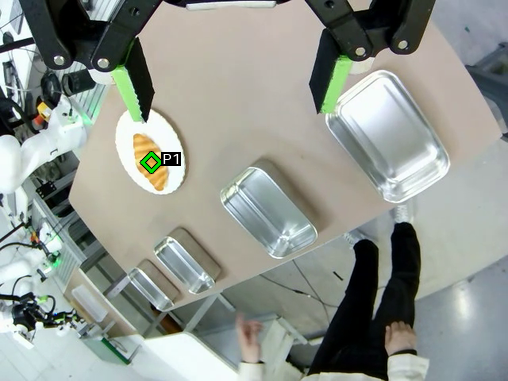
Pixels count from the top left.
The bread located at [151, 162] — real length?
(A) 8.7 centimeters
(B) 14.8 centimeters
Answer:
B
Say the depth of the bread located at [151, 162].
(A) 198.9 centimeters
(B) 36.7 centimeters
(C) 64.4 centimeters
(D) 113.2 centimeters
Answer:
C
